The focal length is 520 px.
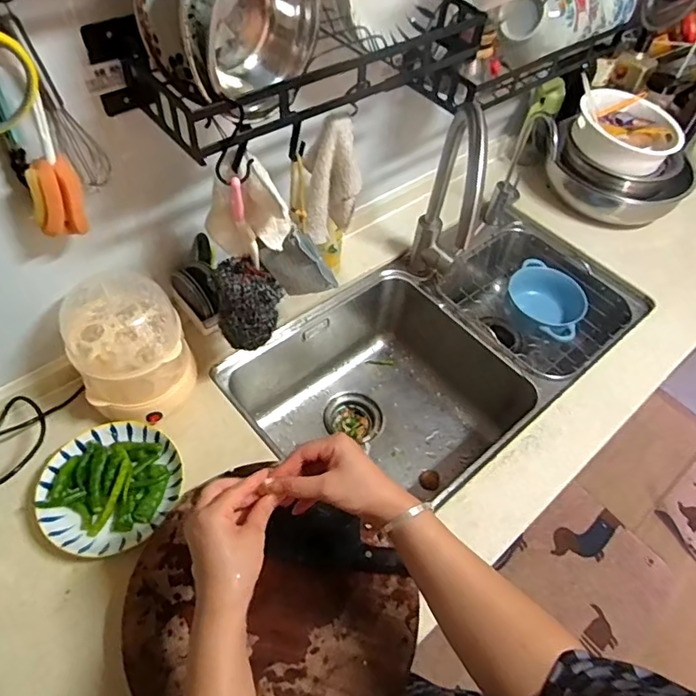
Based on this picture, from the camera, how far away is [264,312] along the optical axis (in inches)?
26.49

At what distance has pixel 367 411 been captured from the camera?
1033 millimetres

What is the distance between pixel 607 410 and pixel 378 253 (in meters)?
0.475

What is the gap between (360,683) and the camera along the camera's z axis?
0.539m

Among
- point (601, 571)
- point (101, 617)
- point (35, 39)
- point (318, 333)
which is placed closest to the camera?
point (35, 39)

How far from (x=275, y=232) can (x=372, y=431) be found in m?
0.500

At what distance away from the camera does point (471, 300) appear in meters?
1.077

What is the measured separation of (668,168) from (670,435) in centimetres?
104.1

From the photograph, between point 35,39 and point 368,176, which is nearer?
point 35,39

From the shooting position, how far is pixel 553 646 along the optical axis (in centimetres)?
41.6

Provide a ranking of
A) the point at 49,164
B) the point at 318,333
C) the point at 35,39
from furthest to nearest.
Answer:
1. the point at 318,333
2. the point at 49,164
3. the point at 35,39

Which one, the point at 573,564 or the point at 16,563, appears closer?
the point at 16,563

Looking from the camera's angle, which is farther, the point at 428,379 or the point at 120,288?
the point at 428,379

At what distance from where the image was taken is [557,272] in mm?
1036

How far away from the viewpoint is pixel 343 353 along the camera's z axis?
3.552 ft

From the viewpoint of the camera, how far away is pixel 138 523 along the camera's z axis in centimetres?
64.9

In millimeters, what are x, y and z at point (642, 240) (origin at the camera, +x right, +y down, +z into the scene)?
(613, -225, 1089)

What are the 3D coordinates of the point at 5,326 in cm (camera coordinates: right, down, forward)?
(-49.4, -3.1, 75.4)

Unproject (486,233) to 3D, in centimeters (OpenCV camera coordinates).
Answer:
(27.8, -23.0, 105.4)

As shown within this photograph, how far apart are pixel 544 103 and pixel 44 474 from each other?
1131mm

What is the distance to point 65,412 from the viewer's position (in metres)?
0.753

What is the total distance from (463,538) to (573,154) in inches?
31.06

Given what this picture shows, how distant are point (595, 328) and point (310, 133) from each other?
0.675m
